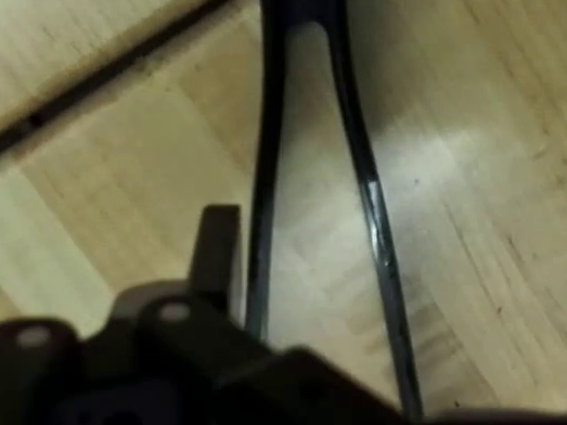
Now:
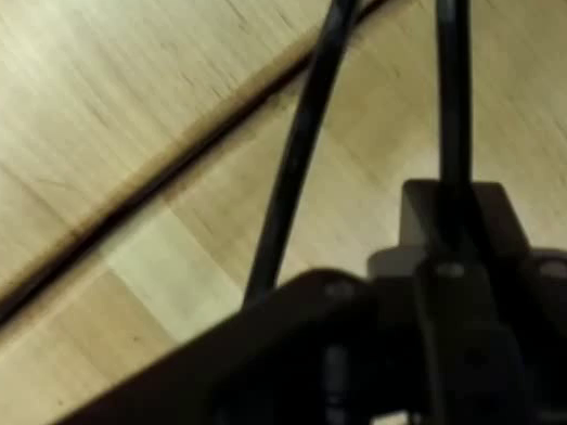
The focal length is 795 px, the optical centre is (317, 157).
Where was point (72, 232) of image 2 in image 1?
out of view
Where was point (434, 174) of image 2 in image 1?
[304, 158]
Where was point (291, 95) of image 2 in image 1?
[158, 61]
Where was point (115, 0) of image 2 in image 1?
out of view
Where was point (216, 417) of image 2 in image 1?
on the gripper
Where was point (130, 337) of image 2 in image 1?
out of view
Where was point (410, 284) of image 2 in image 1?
on the gripper
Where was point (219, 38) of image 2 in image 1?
out of view
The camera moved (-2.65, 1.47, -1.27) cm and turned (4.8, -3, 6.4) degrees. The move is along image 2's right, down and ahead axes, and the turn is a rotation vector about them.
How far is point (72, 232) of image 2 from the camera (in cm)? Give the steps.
In image 1: out of view, so can't triangulate
Estimated depth ~ 24.4 cm
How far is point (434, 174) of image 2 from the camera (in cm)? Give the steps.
In image 1: (304, 158)
Lens distortion: small
Corrected for the turn = (304, 158) rotated by (-4.8, 3, -6.4) degrees = (350, 224)
Parallax in x = 350 - 434 = -84 px
Pixels from centre = 350 - 317 = 33 px
Depth = (focal length * move right - pixels from centre * move ahead) / parallax = (795 * (-2.65) - 33 * (-1.27)) / (-84) = (-2106.75 - (-41.91)) / (-84) = -2064.84 / (-84) = 24.6 cm
